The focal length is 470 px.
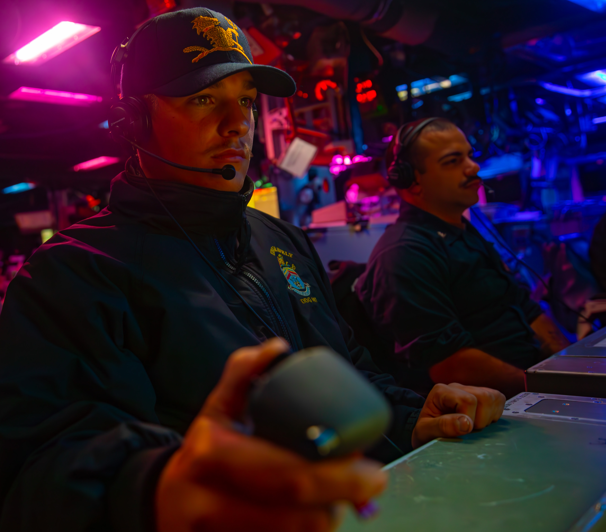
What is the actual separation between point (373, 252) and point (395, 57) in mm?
2274

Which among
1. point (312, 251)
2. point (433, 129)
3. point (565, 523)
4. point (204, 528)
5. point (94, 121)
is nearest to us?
point (204, 528)

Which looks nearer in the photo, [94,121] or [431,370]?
[431,370]

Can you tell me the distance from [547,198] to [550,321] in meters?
4.20

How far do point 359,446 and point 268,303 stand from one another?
73cm

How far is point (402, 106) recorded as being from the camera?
12.3 feet

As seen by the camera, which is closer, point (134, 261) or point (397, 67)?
point (134, 261)

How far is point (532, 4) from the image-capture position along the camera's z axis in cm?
367

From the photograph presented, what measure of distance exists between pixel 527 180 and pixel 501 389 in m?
3.89

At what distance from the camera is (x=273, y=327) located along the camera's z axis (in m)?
1.02

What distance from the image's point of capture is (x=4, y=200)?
35.3 ft

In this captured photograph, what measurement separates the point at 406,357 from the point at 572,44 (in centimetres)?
413

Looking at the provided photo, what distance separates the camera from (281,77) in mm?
1144

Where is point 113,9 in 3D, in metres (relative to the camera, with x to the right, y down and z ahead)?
(-1.03, -1.40, 2.56)

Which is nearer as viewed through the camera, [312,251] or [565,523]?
[565,523]

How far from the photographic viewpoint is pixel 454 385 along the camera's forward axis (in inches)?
40.1

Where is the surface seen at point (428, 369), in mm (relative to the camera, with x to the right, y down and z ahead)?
(549, 452, 2051)

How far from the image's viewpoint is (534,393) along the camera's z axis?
3.84 feet

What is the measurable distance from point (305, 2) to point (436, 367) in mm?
2108

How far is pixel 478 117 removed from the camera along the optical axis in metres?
4.18

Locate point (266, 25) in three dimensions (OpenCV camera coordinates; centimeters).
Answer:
(-23, -147, 287)

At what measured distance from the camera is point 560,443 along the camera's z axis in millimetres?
804

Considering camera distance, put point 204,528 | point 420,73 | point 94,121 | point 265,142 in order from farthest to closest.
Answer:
point 94,121 → point 420,73 → point 265,142 → point 204,528
